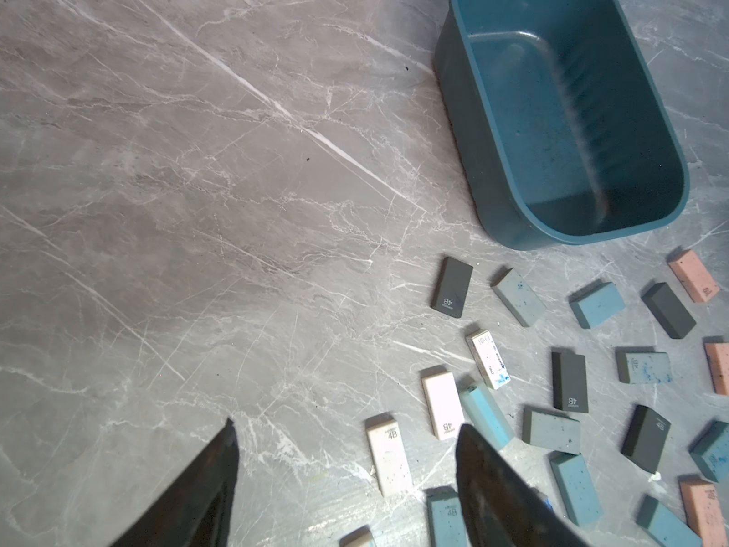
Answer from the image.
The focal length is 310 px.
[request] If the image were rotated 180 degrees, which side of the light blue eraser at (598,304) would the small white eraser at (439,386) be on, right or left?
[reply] Right
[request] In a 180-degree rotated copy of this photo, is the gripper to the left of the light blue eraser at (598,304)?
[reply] No
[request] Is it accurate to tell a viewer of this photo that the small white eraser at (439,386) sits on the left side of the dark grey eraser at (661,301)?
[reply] Yes
